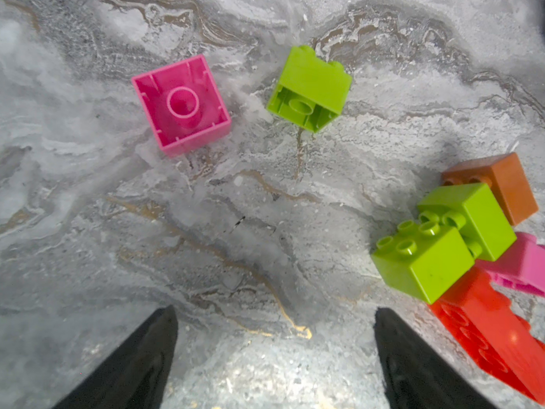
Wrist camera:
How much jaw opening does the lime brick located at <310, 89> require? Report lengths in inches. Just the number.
1.2
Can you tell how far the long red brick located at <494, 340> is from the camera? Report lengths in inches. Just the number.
4.8
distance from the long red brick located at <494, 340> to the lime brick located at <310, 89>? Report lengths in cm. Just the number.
13.9
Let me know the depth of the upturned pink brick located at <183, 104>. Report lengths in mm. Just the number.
120
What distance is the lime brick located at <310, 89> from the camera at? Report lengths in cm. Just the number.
11.6
